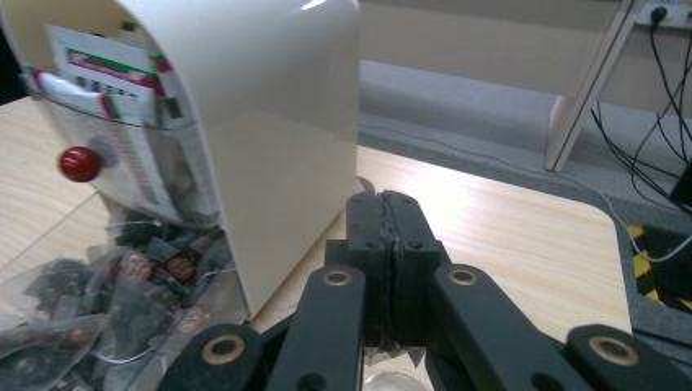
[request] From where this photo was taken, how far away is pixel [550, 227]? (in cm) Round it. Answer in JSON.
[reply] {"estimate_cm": 33}
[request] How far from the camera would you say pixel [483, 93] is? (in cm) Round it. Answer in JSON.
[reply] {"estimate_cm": 209}
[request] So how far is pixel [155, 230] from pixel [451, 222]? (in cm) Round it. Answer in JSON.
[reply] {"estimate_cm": 25}
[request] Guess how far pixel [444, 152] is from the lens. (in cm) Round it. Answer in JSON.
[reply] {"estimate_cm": 161}
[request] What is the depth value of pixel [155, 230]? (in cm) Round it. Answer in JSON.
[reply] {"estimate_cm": 23}
